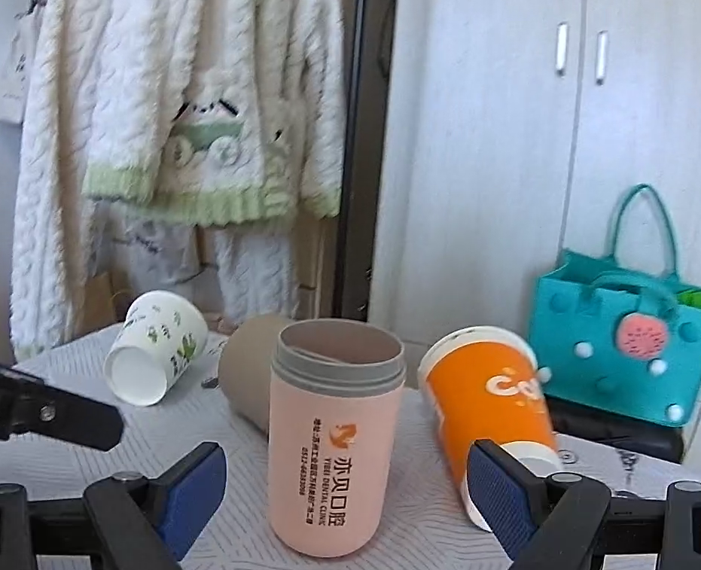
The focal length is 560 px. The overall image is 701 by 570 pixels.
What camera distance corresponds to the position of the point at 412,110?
1.03 metres

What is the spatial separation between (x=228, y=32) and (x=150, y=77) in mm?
154

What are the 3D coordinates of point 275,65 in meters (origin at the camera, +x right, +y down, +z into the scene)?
(-0.128, -0.381, 0.912)

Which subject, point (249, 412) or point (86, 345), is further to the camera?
point (86, 345)

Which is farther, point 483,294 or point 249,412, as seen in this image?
point 483,294

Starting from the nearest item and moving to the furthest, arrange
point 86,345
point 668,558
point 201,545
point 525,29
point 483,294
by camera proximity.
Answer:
point 668,558, point 201,545, point 86,345, point 525,29, point 483,294

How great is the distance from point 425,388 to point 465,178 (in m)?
0.70

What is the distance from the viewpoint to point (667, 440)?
768mm

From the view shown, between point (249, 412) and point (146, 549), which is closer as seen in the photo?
point (146, 549)

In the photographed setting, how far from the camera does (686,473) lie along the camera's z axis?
36.9 cm

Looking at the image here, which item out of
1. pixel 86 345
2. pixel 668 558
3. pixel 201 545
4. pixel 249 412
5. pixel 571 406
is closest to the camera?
pixel 668 558

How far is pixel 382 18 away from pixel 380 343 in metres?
1.23

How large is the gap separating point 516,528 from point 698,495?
3.7 cm

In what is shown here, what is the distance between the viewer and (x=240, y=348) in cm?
37.6

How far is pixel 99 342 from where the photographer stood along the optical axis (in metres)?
0.50

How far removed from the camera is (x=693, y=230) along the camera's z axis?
34.72 inches

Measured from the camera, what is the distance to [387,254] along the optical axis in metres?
1.11

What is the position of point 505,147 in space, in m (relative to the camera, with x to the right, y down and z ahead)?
(0.284, -0.254, 0.986)

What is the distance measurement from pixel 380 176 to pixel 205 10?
49.9 centimetres

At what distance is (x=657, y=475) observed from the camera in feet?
1.20

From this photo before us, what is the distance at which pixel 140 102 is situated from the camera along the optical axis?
2.360 feet

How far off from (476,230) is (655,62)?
18.67 inches

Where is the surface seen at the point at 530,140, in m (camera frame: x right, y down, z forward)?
(0.326, -0.267, 0.965)
